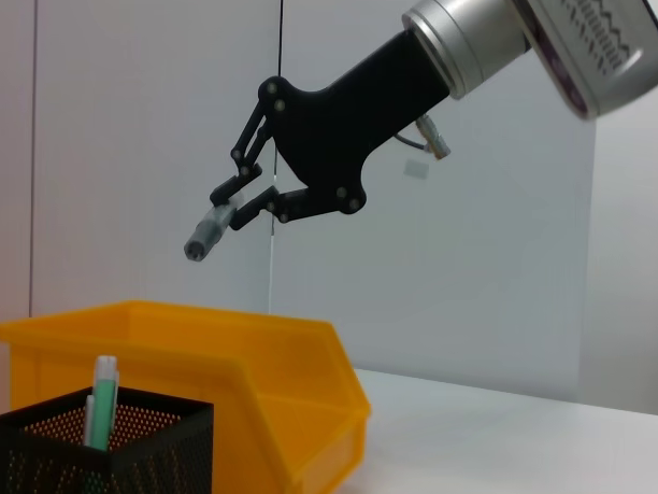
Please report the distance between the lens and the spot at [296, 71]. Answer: 864 mm.
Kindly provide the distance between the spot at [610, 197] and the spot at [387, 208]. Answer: 1667 mm.
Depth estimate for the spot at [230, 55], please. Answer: 770 mm.
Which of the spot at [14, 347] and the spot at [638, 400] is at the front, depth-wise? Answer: The spot at [14, 347].
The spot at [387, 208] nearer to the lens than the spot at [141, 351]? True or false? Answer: False.
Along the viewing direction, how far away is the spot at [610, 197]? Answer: 2243 mm.
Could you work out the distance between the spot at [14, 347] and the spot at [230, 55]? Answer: 464 mm.
